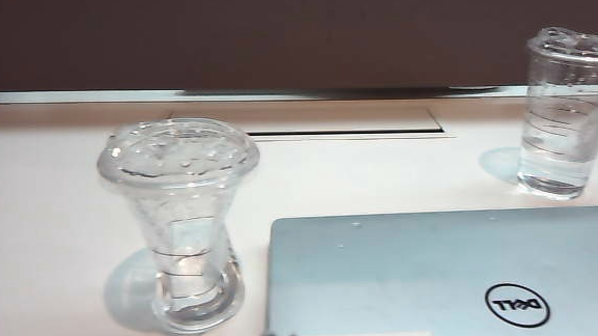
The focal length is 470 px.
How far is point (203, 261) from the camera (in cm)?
29.2
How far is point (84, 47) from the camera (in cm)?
68.9
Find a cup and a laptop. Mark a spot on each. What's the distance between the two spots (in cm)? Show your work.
Cup: pixel (579, 70), depth ≈ 42.0 cm
Laptop: pixel (531, 298), depth ≈ 32.9 cm
Offset in the image plane ≈ 19.5 cm
Depth offset = 42.0 - 32.9 = 9.1 cm
Distance = √(offset in the image plane² + depth offset²) = √(19.5² + 9.1²) = 21.5 cm
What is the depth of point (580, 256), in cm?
37.0
